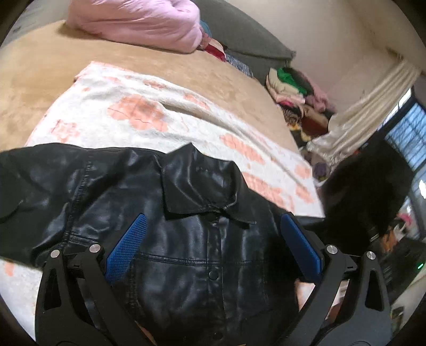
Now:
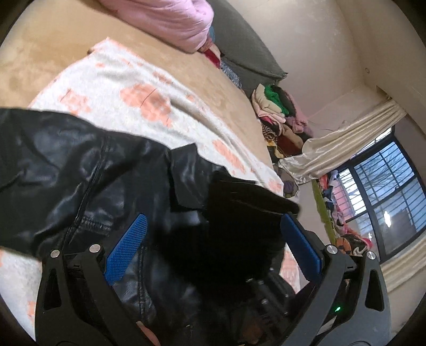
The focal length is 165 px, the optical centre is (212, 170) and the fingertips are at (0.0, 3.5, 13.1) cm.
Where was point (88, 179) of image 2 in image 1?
[73, 199]
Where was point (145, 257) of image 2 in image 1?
[138, 267]
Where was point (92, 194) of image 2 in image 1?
[78, 211]
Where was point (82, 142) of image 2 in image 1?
[67, 166]
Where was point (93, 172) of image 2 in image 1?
[76, 192]
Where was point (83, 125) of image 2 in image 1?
[69, 150]
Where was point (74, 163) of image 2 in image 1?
[62, 185]
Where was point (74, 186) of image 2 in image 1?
[62, 207]
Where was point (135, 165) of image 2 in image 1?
[121, 178]
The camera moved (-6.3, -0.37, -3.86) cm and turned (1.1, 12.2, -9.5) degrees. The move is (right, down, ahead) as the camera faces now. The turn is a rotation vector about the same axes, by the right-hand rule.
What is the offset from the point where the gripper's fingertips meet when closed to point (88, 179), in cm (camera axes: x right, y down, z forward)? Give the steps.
In image 1: (73, 199)
Lens distortion: too large to triangulate
Depth ≈ 14.3 cm
Right of the camera ≈ -13.7 cm
Down from the camera ≈ 1.0 cm
From the fingertips = (right, down, depth) - fingertips = (-13.7, 1.0, 14.3) - (0.0, 3.5, 13.1) = (-13.7, -2.5, 1.2) cm
Is that point where the fingertips would close? no
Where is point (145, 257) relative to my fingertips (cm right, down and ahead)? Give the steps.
In image 1: (138, 267)
Lens distortion: too large to triangulate
Depth ≈ 17.6 cm
Right of the camera ≈ -8.6 cm
Down from the camera ≈ 11.2 cm
From the fingertips = (right, down, depth) - fingertips = (-8.6, 11.2, 17.6) - (0.0, 3.5, 13.1) = (-8.6, 7.7, 4.5) cm
Is that point where the fingertips would close? no
